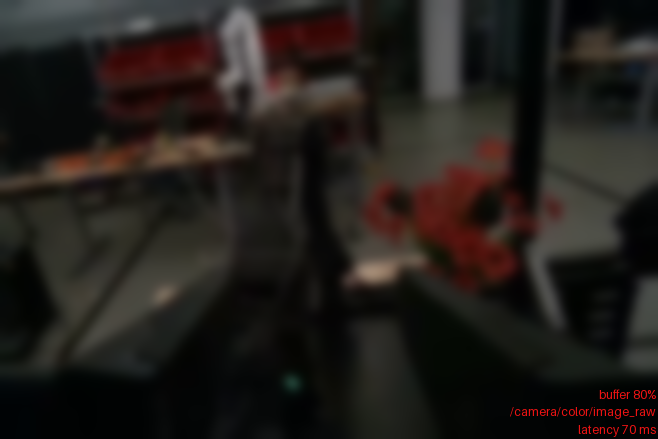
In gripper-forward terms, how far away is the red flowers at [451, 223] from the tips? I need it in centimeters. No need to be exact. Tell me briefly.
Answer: About 30 cm along the axis.
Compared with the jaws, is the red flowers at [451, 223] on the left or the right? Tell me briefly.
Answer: Right, as far as I can tell.
